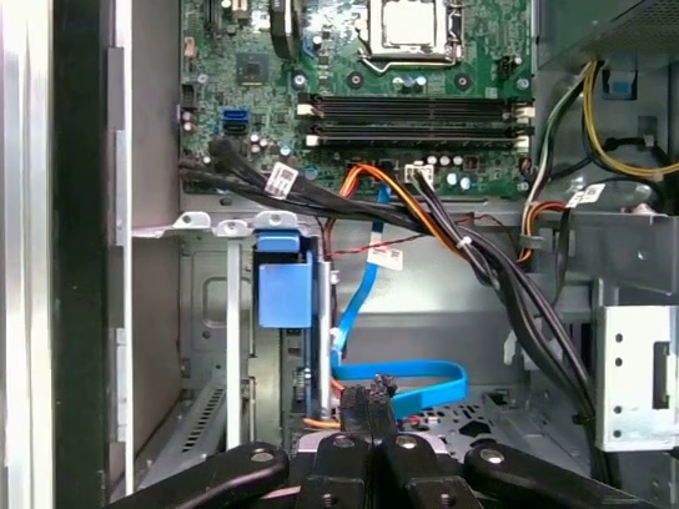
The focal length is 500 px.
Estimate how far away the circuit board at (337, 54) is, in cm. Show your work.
Actual size ~ 24.0 cm
Endpoints: (182, 54), (529, 54)
Apparent size = 529 - 182 = 347 px
Distance from the camera = focal length * actual size / apparent size = 500 * 24.0 / 347 = 34.6 cm
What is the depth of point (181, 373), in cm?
34.8
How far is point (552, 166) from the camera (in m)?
0.355
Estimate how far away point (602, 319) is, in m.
0.204
